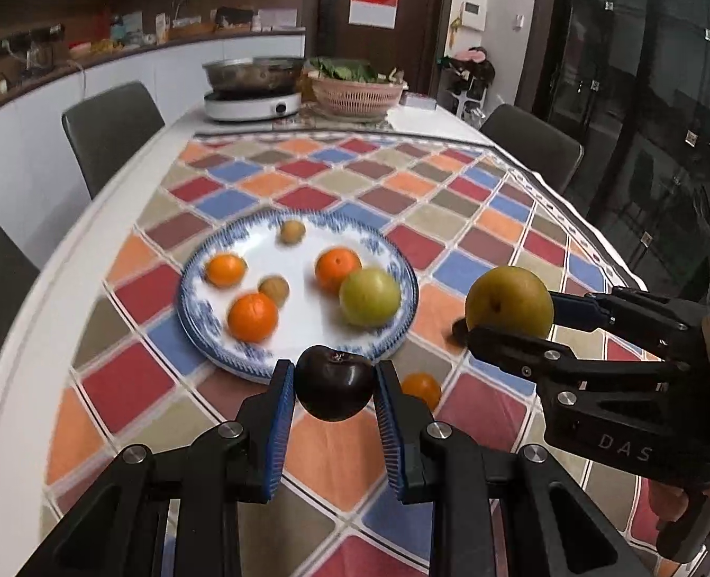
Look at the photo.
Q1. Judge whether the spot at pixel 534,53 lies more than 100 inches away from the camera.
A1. No.

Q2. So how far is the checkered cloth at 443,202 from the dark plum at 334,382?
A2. 15.9 inches.

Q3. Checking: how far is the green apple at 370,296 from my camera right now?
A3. 9.5 inches.

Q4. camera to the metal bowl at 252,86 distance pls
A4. 23.8 inches.

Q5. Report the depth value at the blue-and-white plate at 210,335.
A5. 9.1 inches.

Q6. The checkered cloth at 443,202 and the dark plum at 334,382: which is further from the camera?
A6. The checkered cloth.

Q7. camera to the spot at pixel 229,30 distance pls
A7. 52.7 inches.

